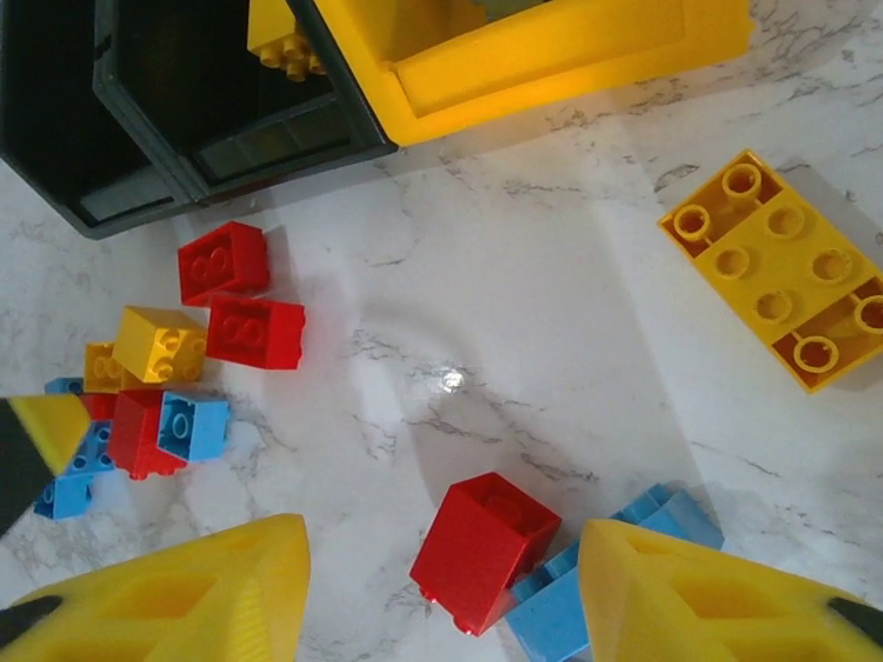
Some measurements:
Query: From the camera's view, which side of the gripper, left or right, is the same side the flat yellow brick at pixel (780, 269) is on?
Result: right
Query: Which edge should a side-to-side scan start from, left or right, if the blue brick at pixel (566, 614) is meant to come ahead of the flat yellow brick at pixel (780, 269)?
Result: left
